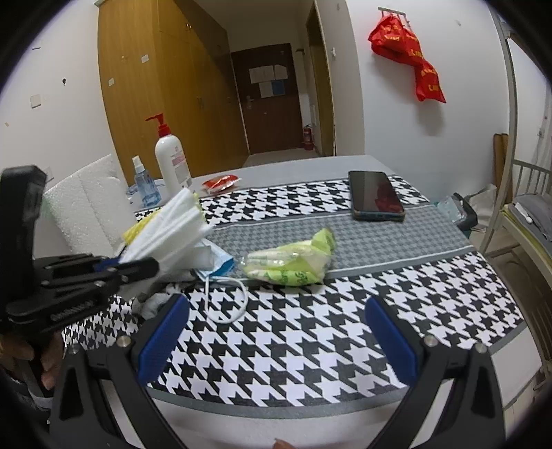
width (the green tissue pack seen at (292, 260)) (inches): 1.6
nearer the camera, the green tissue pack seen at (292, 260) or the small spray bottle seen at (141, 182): green tissue pack
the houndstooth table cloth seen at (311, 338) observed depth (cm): 15.0
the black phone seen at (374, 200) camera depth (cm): 28.3
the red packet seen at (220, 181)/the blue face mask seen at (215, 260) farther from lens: red packet
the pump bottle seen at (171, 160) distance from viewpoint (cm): 36.7
